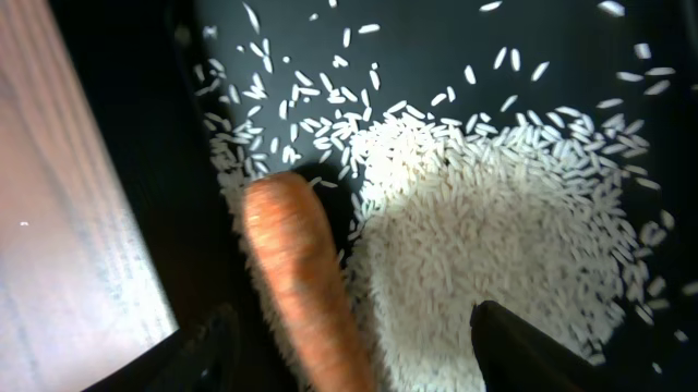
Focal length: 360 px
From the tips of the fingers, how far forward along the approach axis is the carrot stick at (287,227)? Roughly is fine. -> The fingertips would come level with the carrot stick at (287,227) after a forward move of 3 centimeters.
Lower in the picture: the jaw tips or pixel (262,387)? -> In the picture, pixel (262,387) appears lower than the jaw tips.
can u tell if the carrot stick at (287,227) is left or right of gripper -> In the photo, the carrot stick at (287,227) is found to the left of the gripper.
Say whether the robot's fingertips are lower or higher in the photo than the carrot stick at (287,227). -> In the photo, the robot's fingertips appear lower than the carrot stick at (287,227).
